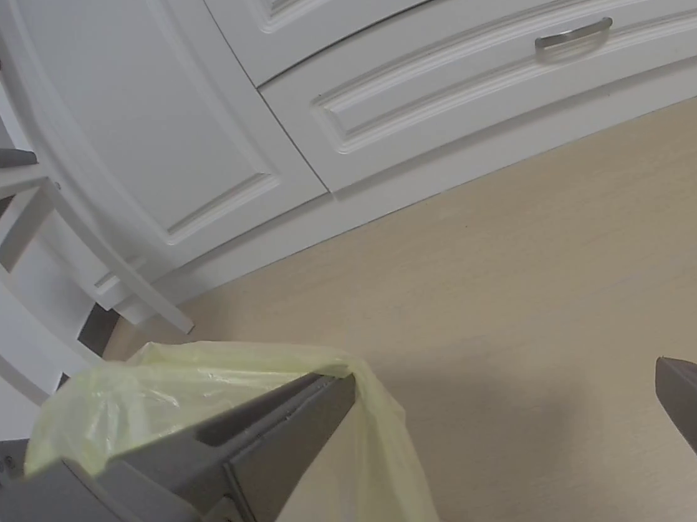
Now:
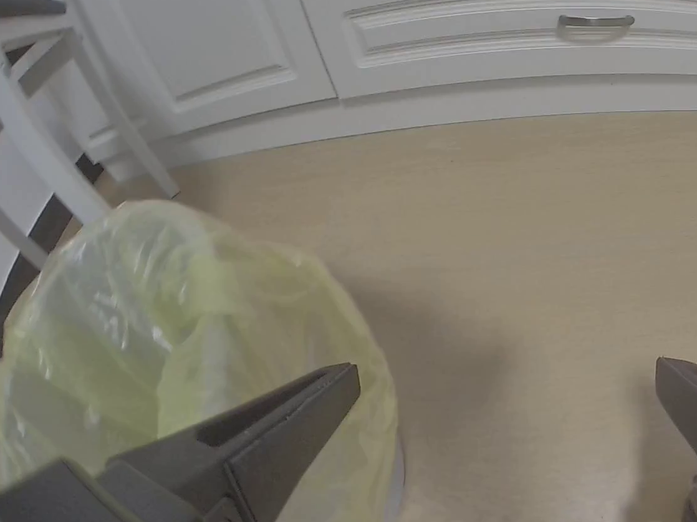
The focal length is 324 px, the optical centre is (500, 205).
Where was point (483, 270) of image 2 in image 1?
[538, 340]
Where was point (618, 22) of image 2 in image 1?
[596, 28]
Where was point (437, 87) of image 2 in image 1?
[429, 153]
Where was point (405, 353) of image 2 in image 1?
[474, 462]
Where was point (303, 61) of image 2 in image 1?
[284, 163]
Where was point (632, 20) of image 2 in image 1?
[610, 21]
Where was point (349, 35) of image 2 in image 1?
[323, 123]
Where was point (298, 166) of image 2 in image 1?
[307, 272]
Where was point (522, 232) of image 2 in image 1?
[569, 283]
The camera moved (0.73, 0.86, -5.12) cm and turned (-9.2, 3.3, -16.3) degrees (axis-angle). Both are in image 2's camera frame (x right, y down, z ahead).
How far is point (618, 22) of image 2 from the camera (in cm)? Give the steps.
Match in image 1: (596, 28)
Lens distortion: too large to triangulate
Estimated depth ≈ 40.1 cm
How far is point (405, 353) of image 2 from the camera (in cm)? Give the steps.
Match in image 1: (474, 462)
Lens distortion: too large to triangulate
Estimated depth ≈ 29.6 cm
